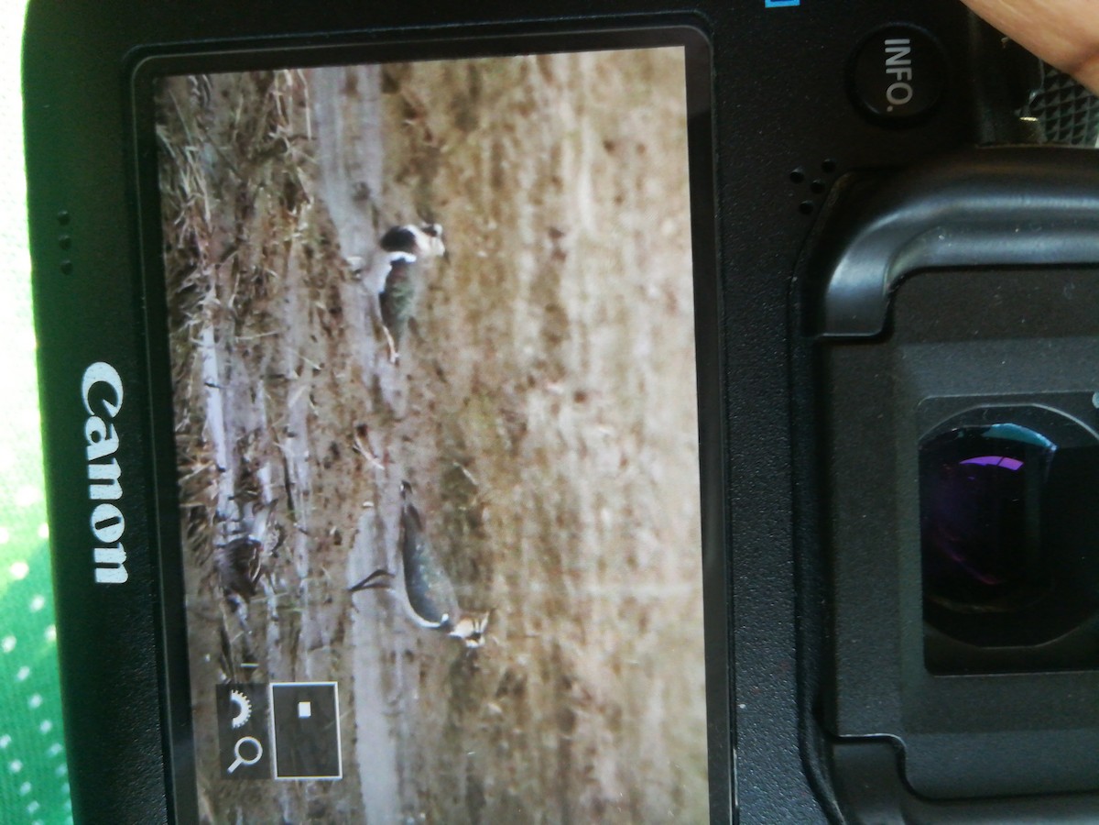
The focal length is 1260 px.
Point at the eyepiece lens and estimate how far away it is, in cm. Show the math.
Location: (984, 517)
Edge pixels: (979, 611), (988, 427)
Size in the image = √((988 - 979)² + (611 - 427)²) = 184 px
Physical size ≈ 1.5 cm
Depth = focal length × physical size / size in the image = 1260 × 1.5 / 184 = 10.3 cm
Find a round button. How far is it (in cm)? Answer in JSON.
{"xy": [897, 73], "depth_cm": 10.3}
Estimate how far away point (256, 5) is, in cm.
10.6
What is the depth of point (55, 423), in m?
0.110
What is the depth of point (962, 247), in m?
0.098
